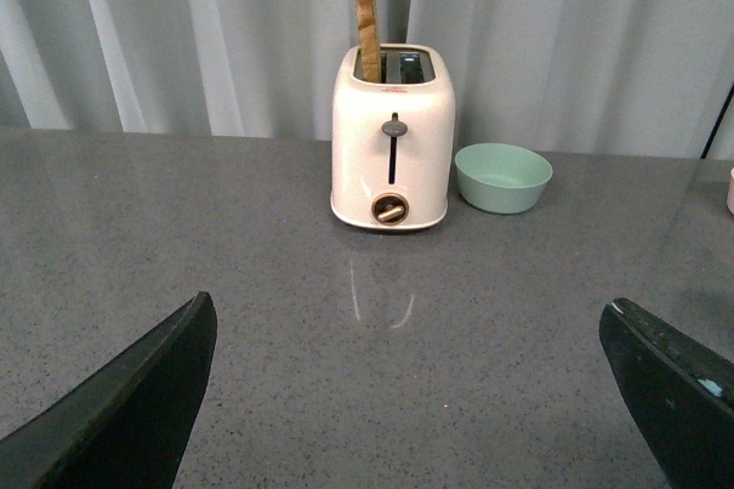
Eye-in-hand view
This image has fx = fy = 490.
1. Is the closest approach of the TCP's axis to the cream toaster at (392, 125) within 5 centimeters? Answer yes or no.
No.
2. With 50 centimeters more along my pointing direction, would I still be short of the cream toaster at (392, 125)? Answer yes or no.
No.
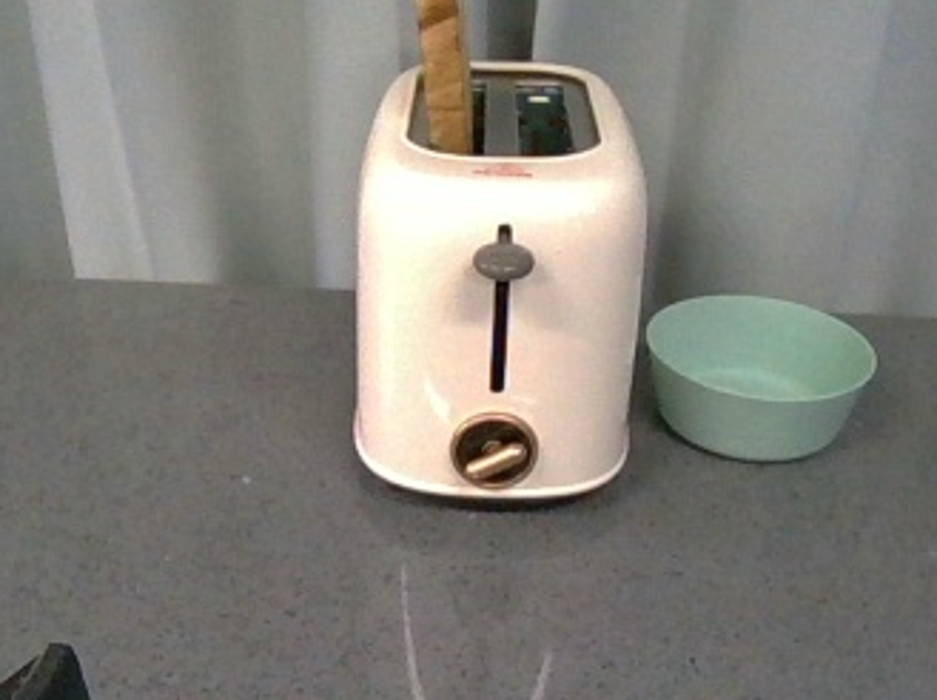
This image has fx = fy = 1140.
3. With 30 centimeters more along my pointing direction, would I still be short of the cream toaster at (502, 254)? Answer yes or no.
Yes.
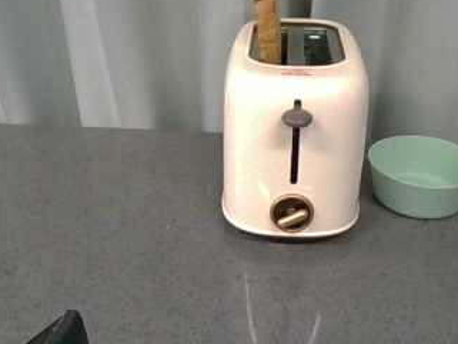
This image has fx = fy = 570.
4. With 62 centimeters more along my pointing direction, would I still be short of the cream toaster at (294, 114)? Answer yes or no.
No.
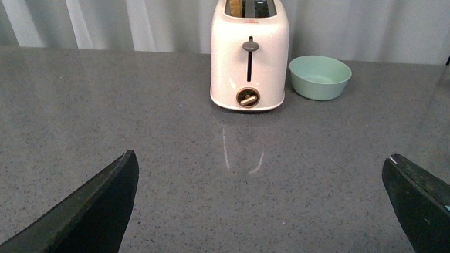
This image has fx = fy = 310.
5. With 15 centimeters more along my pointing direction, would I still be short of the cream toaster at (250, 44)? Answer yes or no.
Yes.
